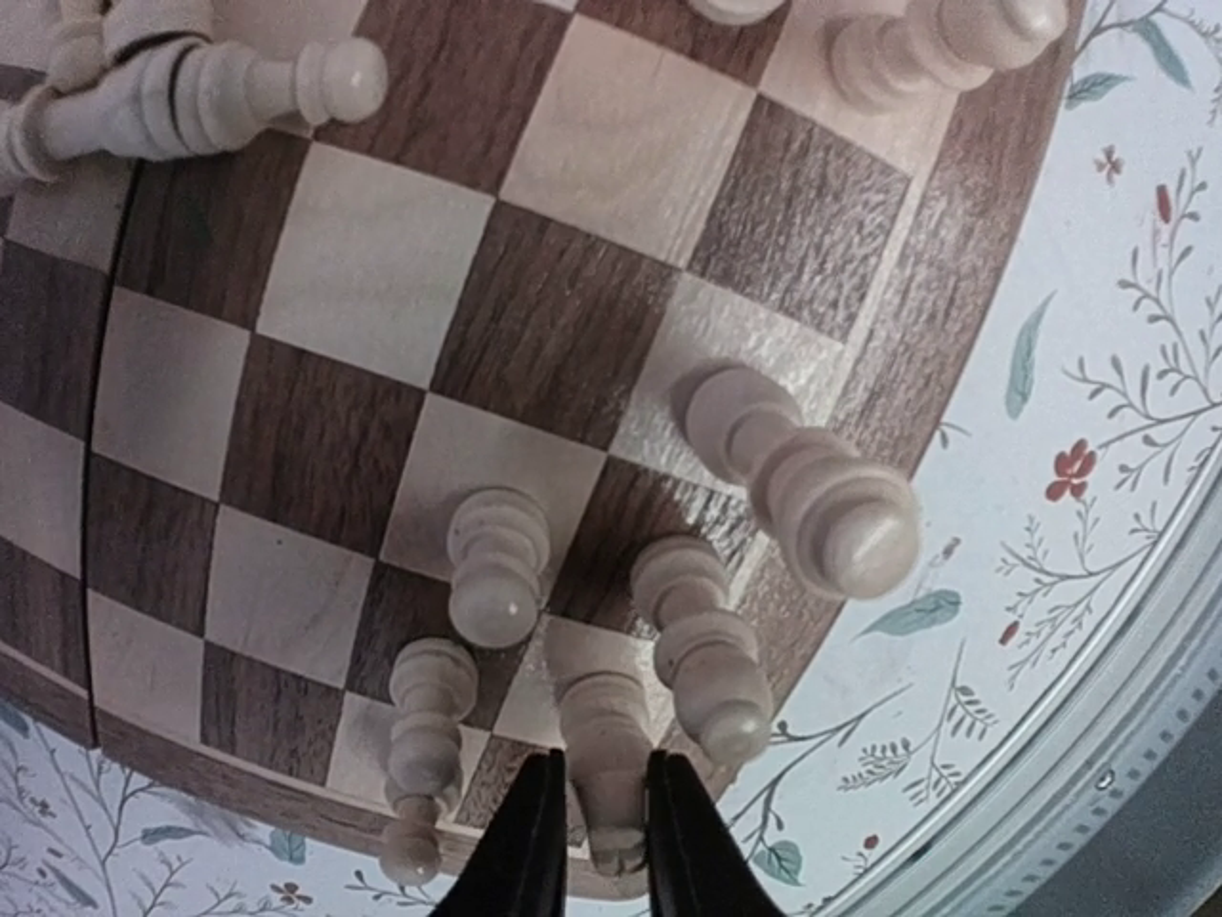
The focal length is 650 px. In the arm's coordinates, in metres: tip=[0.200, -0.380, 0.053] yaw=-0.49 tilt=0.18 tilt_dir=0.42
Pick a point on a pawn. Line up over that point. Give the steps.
Pawn: at (434, 682)
Where the gripper would land: (608, 778)
Gap right in the picture ≈ -0.028 m
Gap up in the picture ≈ 0.010 m
Picture right, in the arm's axes = (cos(yaw), sin(yaw)) = (cos(-0.49), sin(-0.49)) = (0.882, -0.471)
Picture up, in the arm's axes = (-sin(yaw), cos(yaw)) = (0.471, 0.882)
Move = gap right × picture right + gap up × picture up = -0.028 × (0.882, -0.471) + 0.010 × (0.471, 0.882) = (-0.020, 0.022) m
Goal = tip + move = (0.200, -0.380) + (-0.020, 0.022) = (0.180, -0.358) m
Length of the move = √((-0.020)² + 0.022²) = 0.030 m
Already lined up (within 0.02 m)? 0.030 ≥ 0.02, so no
